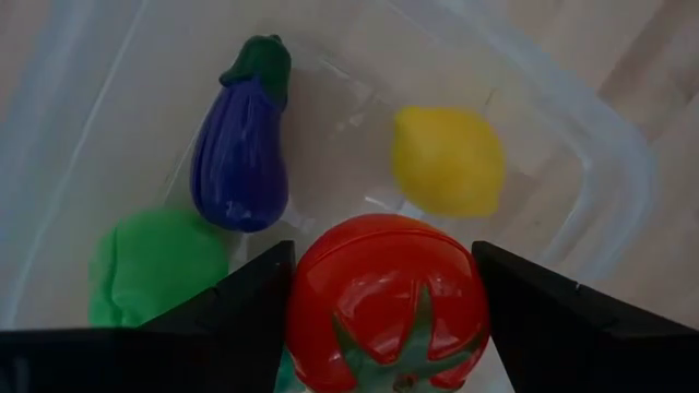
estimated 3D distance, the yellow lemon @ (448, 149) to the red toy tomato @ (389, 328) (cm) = 7.7
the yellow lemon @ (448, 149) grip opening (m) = 0.044
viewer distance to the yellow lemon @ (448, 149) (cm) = 13.0
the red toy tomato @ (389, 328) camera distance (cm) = 7.5
